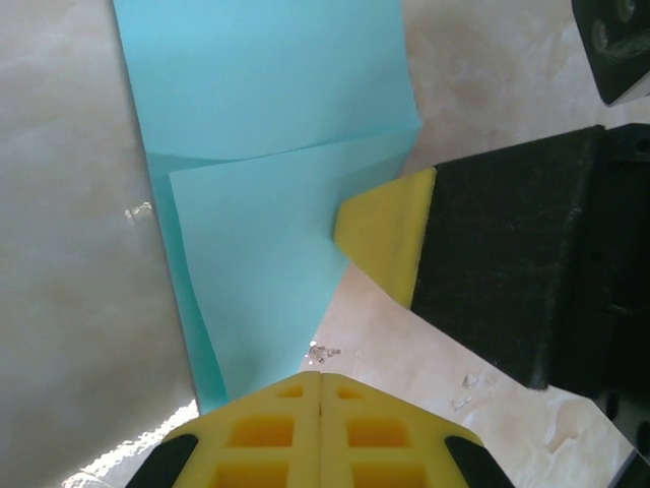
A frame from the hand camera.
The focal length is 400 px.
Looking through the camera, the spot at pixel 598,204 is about 0.079 meters away.
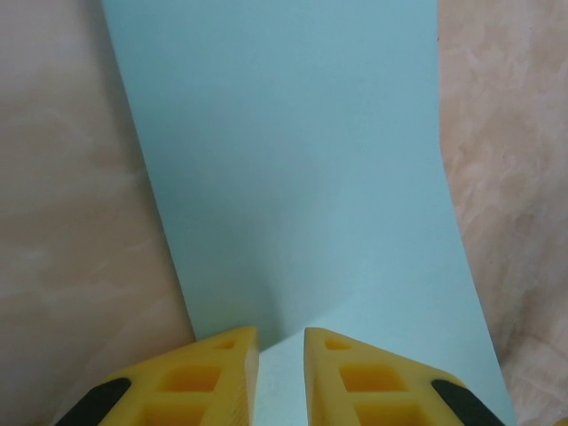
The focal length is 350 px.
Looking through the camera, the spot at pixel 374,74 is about 0.097 meters away.
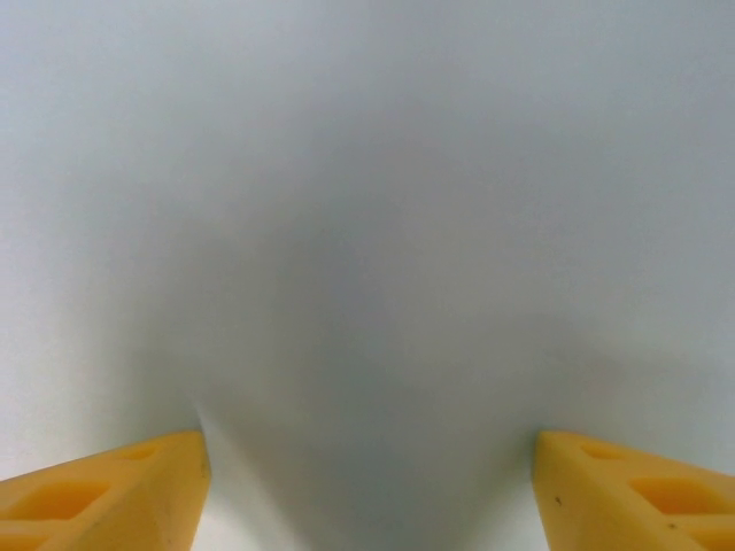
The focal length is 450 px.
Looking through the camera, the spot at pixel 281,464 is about 0.094 meters away.
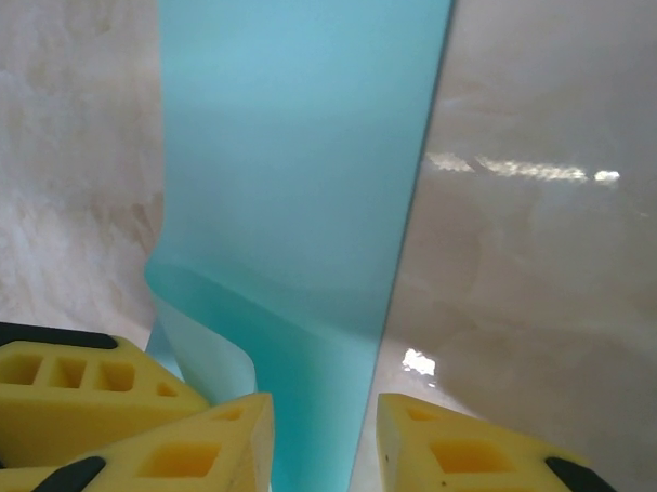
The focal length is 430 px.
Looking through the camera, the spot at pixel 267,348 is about 0.134 meters away.
